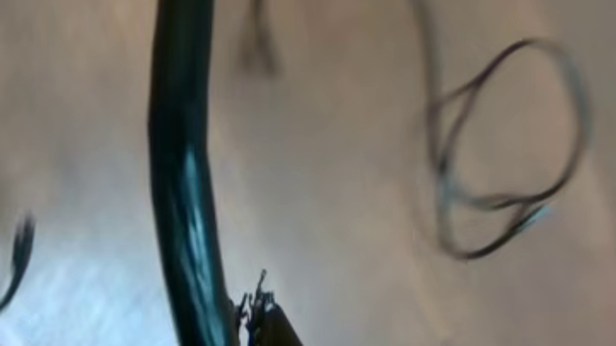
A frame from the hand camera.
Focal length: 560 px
- Depth to the point at <437, 120>, please. Use a full sentence.
- Measured from the camera, the point at <437, 120> is 49.3 cm away.
- How far is it from the point at <437, 120> over to the point at <99, 299>? Use a full sentence.
- The distance from the point at <437, 120> to the point at <99, 299> is 31.2 cm.
- Work out how far the point at <125, 290> is from the point at <483, 336>. Reply in plain English.
- Straight-line distance, the point at <125, 290> to the point at <483, 336>: 32.2 cm.
